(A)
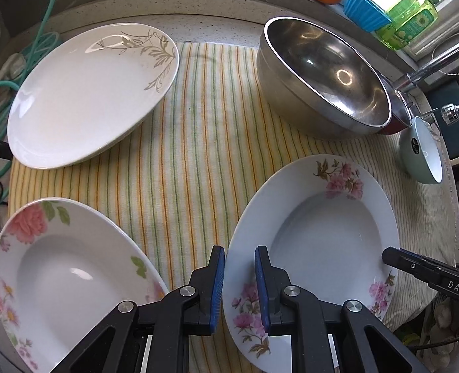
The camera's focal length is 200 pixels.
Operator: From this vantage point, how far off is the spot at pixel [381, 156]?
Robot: Approx. 22.4cm
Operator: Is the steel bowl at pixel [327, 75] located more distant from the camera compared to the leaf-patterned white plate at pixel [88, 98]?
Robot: Yes
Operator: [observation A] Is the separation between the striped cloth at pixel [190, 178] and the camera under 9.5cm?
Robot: No
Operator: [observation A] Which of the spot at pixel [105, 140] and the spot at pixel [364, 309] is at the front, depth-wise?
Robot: The spot at pixel [364, 309]
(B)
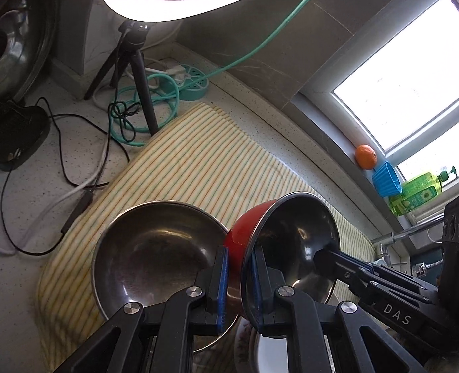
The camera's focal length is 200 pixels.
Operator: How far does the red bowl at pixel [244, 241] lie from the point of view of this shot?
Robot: Approx. 11.1cm
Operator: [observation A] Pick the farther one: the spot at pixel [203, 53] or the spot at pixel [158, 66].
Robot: The spot at pixel [203, 53]
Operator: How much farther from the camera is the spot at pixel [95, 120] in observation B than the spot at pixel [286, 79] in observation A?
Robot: 16.7cm
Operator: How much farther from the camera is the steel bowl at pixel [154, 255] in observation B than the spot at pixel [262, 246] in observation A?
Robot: 6.7cm
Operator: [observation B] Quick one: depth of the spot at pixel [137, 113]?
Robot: Approx. 34.0cm
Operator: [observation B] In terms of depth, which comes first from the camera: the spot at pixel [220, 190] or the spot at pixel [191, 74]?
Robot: The spot at pixel [220, 190]
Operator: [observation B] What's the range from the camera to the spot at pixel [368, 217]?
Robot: Approx. 56.2cm
